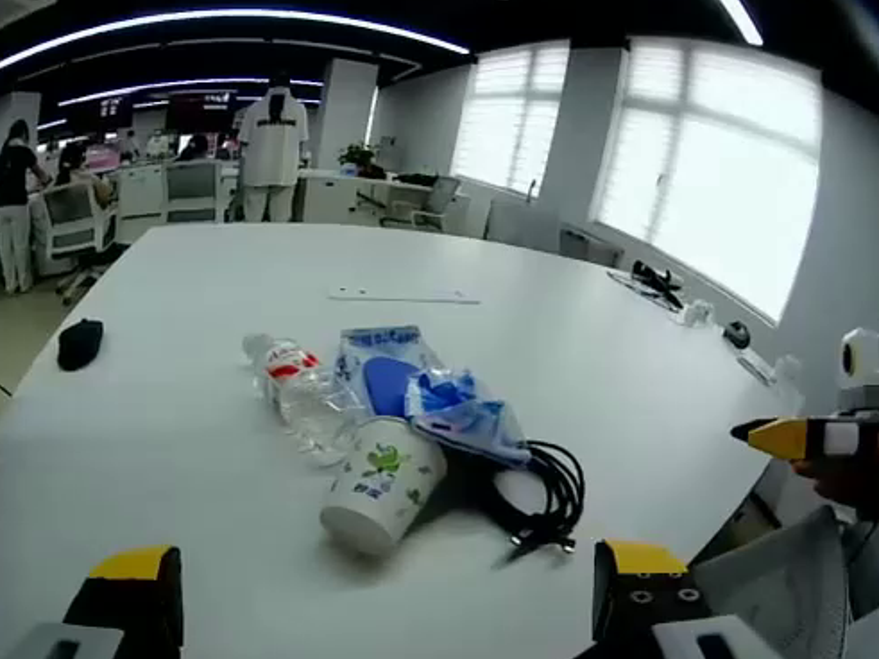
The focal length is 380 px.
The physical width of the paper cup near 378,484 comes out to 0.061m.
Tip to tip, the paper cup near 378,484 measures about 0.094m.
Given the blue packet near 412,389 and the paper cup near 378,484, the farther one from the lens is the blue packet.
